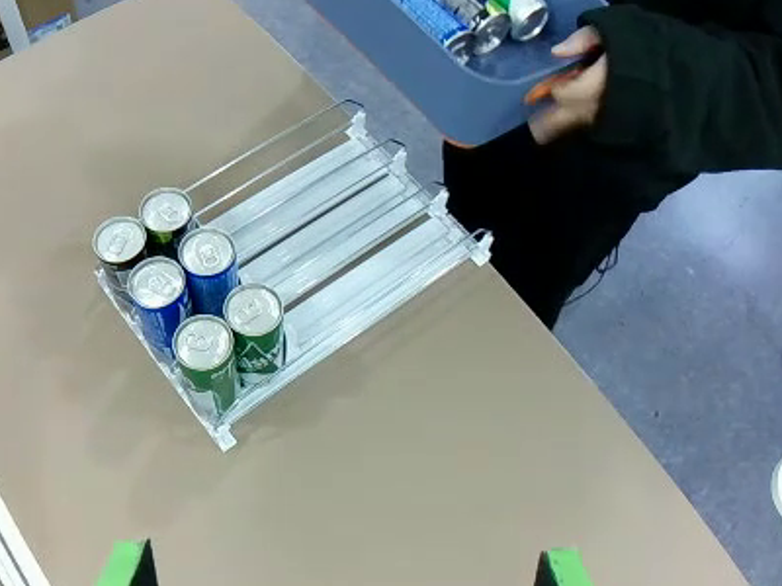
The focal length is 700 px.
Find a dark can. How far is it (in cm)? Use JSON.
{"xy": [165, 209], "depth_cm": 65.6}
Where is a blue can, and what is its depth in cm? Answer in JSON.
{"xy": [157, 284], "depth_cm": 60.5}
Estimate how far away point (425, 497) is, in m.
0.693
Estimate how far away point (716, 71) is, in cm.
51.1
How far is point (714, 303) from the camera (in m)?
1.883
